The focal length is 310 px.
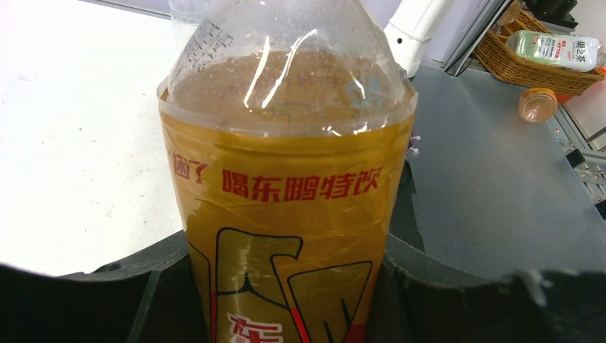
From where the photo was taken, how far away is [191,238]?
7.9cm

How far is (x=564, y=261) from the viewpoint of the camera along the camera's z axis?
482 mm

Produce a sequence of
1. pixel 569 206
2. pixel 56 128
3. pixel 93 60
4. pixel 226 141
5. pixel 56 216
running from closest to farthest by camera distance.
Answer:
pixel 226 141 < pixel 56 216 < pixel 56 128 < pixel 93 60 < pixel 569 206

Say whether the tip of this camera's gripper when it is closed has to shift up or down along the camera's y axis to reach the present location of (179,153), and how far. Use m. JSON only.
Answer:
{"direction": "up", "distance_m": 0.022}

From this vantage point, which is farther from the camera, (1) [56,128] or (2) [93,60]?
(2) [93,60]

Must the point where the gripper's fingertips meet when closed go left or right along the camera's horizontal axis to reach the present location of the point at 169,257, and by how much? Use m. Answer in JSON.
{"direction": "left", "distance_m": 0.031}

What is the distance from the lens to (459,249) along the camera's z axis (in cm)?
45.1

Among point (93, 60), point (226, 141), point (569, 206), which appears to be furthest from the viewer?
point (569, 206)

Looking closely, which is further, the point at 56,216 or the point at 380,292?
the point at 56,216

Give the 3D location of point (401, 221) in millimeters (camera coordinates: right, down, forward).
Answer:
(149, 68, 457)

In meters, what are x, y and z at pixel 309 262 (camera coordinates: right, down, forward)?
(0.002, 0.020, 0.072)

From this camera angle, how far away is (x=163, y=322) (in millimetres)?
73

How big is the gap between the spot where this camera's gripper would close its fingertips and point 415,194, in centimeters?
39.4

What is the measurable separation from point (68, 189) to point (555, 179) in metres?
0.81

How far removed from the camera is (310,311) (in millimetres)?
81

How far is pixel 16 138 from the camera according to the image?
0.41 m

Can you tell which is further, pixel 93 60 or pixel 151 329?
pixel 93 60

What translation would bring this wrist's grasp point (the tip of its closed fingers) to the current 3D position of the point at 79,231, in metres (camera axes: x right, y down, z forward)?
(-0.254, 0.049, 0.208)

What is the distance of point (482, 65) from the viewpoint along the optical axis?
0.77m

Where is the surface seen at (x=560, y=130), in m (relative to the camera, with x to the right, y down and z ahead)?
(0.583, -0.101, 0.687)

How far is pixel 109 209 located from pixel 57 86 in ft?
0.80

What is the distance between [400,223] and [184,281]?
41.2 cm

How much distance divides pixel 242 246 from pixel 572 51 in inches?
37.02

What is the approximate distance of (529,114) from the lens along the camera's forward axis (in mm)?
644

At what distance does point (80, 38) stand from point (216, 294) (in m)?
0.64

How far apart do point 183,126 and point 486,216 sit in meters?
0.55

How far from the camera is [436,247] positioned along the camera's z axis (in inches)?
17.55
